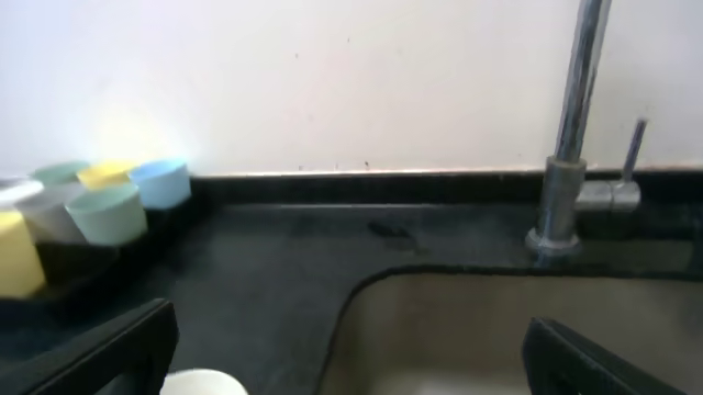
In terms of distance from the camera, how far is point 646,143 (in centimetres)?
43.7

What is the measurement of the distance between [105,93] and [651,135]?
0.741 m

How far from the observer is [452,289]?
36.1cm

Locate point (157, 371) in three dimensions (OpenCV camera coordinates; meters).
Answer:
(-0.048, 0.043, 0.090)

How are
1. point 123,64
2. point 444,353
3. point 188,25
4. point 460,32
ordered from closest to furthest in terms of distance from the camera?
1. point 444,353
2. point 460,32
3. point 188,25
4. point 123,64

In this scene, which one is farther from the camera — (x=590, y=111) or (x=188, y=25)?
(x=188, y=25)

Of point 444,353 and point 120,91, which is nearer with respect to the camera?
point 444,353

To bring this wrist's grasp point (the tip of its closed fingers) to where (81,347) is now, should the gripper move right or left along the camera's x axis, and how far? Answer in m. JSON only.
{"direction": "left", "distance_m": 0.053}

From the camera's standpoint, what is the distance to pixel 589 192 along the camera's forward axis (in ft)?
1.219

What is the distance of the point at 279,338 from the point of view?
1.058 ft

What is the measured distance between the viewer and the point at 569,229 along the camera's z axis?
386 mm

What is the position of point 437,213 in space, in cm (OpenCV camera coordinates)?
(11.9, 1.7, 49.0)

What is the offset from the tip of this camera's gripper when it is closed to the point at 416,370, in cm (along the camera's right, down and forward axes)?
(5.2, 9.9, 18.5)

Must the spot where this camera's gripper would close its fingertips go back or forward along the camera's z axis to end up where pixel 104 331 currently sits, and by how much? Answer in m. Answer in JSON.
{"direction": "back", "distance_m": 0.020}

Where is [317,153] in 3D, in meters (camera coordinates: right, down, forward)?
(-0.046, -0.069, 0.517)

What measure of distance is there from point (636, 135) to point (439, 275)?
0.233 metres

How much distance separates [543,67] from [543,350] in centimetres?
42.3

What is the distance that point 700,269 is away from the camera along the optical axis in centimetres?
34.5

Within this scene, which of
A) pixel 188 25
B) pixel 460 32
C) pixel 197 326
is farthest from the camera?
pixel 188 25

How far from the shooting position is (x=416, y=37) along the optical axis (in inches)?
16.85

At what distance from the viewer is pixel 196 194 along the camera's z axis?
1.751 feet

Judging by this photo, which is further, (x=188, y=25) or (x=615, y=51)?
(x=188, y=25)

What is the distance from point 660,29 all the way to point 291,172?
47.1cm

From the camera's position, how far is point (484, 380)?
0.269 m

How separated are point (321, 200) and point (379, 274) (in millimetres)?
182

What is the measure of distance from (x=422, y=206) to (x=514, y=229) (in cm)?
12.4

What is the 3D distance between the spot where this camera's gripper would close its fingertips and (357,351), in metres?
0.226
